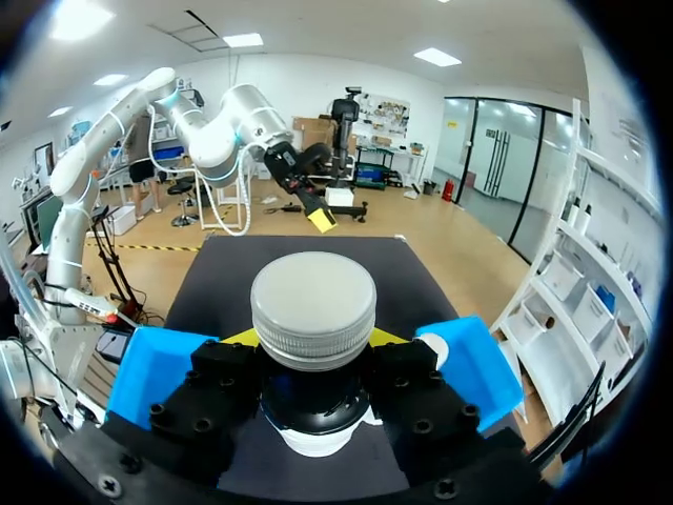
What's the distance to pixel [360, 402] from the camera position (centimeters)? About 8.6 centimeters from the camera.
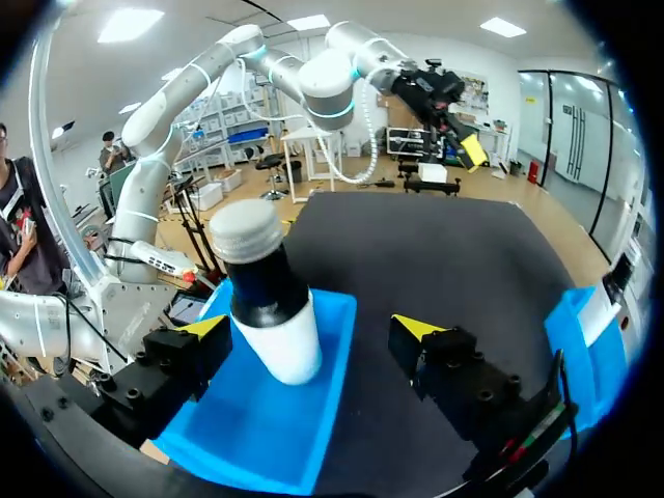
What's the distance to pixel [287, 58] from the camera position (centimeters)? About 39.6 centimeters from the camera.
